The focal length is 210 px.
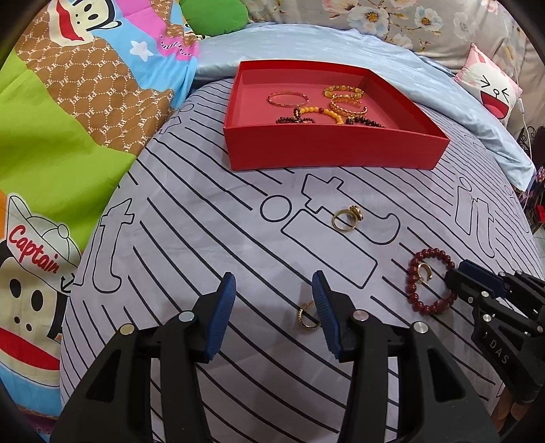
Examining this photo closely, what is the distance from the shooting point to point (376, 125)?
237mm

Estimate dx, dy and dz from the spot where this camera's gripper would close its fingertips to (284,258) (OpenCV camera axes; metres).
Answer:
(0.009, -0.009, 0.016)

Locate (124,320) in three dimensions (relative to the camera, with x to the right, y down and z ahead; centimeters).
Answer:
(-11.1, 7.4, 11.5)

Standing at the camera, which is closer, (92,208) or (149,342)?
(149,342)

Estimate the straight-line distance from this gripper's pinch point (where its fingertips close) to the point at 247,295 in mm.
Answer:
21

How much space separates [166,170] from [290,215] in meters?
0.137

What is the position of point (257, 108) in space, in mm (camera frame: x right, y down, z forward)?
(-21, -155, 259)

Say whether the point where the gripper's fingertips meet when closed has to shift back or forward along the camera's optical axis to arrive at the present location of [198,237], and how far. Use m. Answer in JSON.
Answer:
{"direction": "forward", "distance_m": 0.024}

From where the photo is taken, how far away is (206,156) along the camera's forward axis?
20.4 centimetres

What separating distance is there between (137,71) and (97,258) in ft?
1.081

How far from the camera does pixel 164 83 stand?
0.281 m

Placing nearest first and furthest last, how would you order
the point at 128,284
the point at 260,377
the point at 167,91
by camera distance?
the point at 260,377, the point at 128,284, the point at 167,91

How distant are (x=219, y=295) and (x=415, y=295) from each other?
13.7 centimetres

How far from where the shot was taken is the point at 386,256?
14.5cm

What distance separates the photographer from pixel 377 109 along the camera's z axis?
277 mm

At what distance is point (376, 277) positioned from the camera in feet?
0.448

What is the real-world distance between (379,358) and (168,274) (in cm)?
14.1

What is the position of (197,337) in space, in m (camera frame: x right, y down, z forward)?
(-0.029, 0.045, 0.068)

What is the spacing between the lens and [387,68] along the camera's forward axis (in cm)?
36.0

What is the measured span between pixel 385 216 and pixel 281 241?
0.312ft

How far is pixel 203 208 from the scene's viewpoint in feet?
0.555

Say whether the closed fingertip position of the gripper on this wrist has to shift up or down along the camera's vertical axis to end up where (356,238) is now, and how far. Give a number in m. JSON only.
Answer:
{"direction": "up", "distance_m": 0.022}

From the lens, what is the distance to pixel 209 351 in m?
0.065

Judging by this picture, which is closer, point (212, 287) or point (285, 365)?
point (285, 365)

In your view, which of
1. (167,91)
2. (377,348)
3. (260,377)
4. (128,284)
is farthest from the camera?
(167,91)

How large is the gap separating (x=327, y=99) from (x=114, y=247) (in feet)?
1.118
